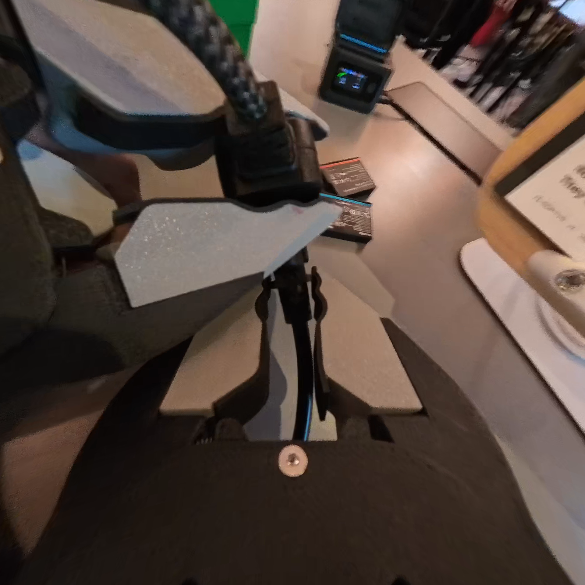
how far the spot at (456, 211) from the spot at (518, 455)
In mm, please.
236mm.
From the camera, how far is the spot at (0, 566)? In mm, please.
106mm.
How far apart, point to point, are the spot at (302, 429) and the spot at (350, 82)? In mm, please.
359mm.
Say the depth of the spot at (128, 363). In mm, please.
60mm.
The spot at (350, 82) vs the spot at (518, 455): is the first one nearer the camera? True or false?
False.
